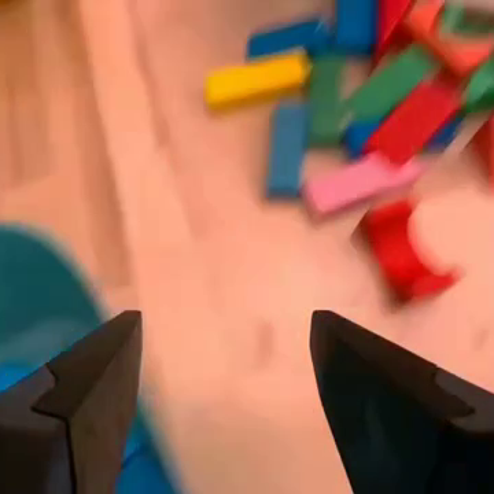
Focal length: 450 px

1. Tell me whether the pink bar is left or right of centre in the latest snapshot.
Right
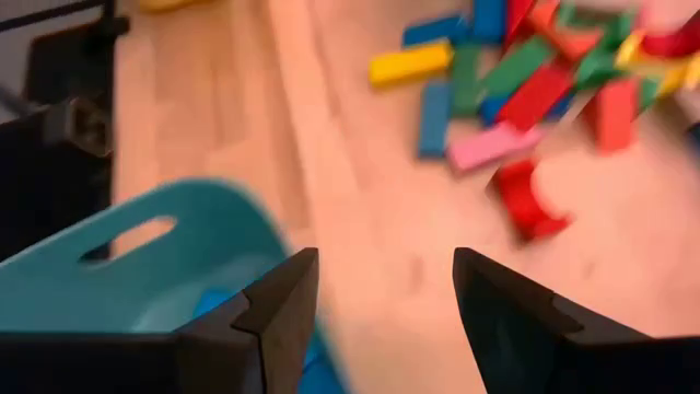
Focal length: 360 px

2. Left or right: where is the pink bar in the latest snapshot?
Right
